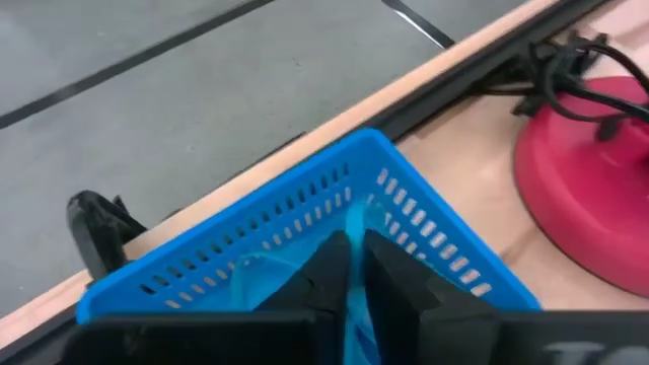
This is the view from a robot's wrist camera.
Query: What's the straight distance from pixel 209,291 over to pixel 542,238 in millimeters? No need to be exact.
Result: 198 millimeters.
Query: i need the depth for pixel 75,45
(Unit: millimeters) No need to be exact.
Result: 1513 millimeters.
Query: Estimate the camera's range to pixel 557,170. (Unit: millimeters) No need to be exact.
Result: 191 millimeters.
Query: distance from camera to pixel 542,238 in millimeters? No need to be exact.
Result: 197 millimeters.
